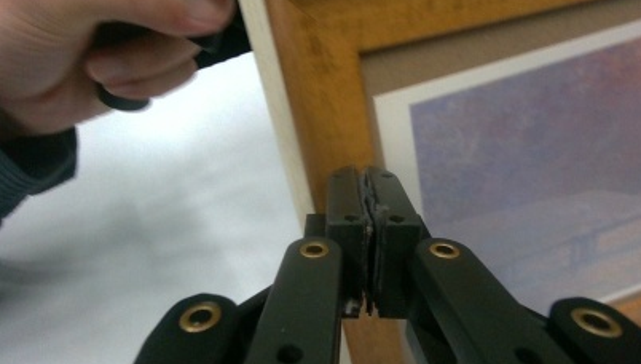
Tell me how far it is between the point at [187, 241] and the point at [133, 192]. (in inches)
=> 3.4 inches
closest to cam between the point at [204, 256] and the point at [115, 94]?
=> the point at [115, 94]
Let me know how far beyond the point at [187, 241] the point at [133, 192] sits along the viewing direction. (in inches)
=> 1.7 inches
